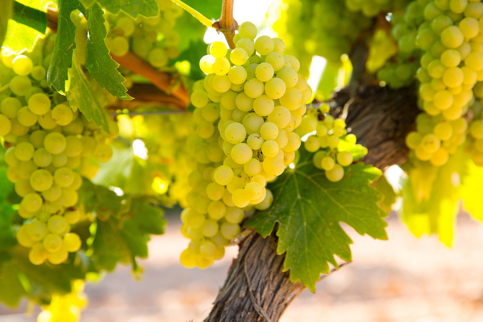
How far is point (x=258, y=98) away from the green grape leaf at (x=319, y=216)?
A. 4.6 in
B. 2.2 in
A. 4.6 in
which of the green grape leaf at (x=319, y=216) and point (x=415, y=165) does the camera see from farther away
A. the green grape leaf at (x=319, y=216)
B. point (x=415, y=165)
B. point (x=415, y=165)
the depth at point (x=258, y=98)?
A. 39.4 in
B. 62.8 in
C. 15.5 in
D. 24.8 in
C. 15.5 in
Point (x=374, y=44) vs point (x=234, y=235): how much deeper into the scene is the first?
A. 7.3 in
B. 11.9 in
A. 7.3 in
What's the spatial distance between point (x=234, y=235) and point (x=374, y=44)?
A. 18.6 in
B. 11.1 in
B. 11.1 in
